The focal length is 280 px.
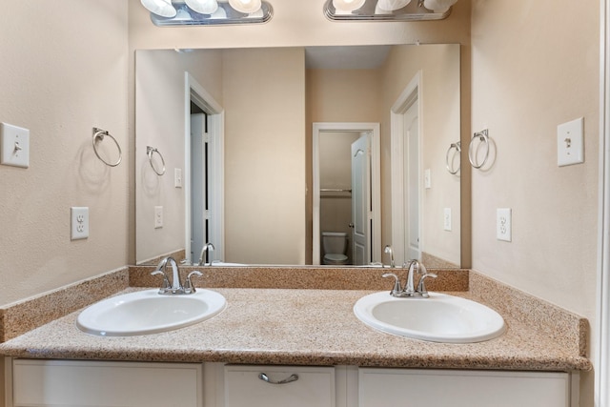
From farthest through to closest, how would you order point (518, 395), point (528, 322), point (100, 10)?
point (100, 10)
point (528, 322)
point (518, 395)

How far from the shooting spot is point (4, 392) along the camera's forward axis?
2.59 ft

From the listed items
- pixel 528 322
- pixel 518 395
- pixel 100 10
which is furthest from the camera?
pixel 100 10

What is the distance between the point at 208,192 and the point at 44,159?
60 cm

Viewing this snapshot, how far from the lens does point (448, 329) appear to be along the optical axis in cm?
105

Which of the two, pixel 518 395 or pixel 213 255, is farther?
pixel 213 255

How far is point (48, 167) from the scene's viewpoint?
0.91 meters

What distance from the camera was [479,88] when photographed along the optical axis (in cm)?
118

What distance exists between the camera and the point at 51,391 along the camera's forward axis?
78 centimetres

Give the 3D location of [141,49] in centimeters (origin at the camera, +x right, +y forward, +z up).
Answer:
(-78, 132, 73)

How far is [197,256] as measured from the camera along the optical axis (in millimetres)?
1342

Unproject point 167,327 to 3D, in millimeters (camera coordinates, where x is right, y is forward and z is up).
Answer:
(-421, 848, -378)

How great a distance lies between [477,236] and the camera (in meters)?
1.20

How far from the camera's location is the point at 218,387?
0.78 m

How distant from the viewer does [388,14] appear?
4.09 feet

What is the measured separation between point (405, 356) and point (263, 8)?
148cm

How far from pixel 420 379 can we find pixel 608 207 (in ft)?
2.03

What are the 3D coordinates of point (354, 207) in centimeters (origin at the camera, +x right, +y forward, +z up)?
(24, 134, -2)

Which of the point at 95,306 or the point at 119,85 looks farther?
the point at 119,85

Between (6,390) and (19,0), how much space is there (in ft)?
3.71

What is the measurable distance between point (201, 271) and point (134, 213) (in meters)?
0.42

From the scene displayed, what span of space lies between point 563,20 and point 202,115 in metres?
1.36

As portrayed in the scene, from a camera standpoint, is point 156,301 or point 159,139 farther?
point 159,139
